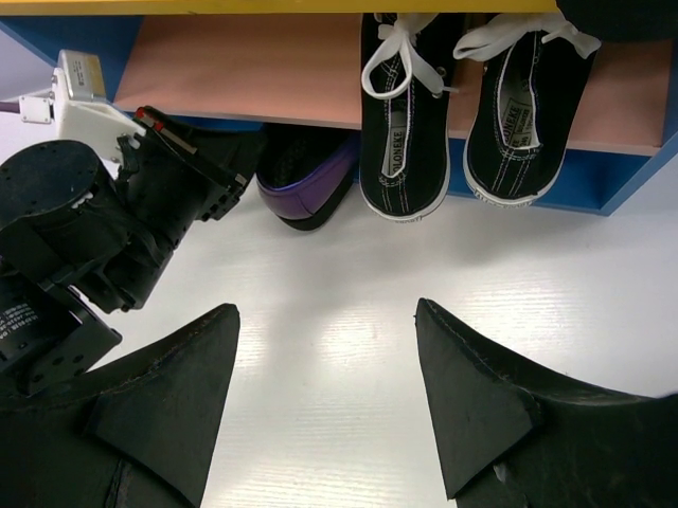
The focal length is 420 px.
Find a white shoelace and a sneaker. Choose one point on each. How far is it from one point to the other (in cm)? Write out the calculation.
White shoelace: at (483, 42), depth ≈ 23.7 cm
Sneaker: at (408, 62), depth ≈ 25.3 cm
Difference in the image plane ≈ 4.1 cm
Depth difference = 25.3 - 23.7 = 1.6 cm
Total distance = √(difference in the image plane² + depth difference²) = √(4.1² + 1.6²) = 4.4 cm
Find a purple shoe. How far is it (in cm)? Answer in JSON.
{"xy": [309, 163], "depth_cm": 40.3}
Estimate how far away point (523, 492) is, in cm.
6.8
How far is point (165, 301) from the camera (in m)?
0.52
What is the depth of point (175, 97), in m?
0.41
